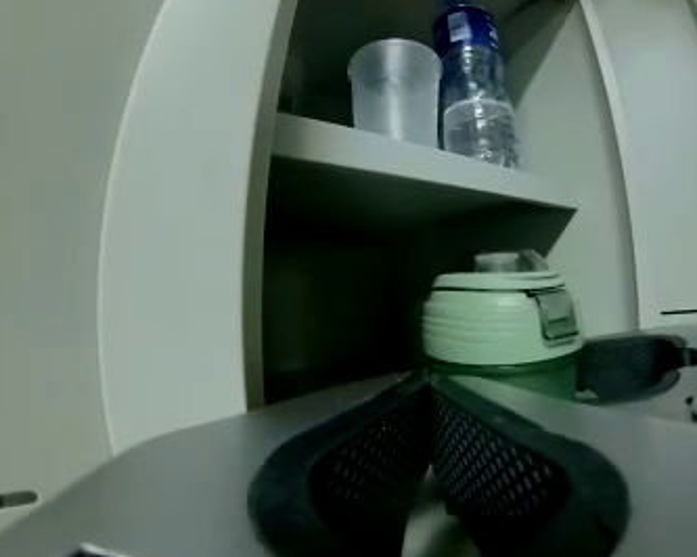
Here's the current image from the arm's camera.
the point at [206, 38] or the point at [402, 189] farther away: point at [402, 189]
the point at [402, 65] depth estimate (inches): 6
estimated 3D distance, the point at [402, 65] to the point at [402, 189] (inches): 3
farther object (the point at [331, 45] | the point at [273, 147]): point at [331, 45]
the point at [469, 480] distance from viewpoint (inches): 3
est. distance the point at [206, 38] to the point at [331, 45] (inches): 15
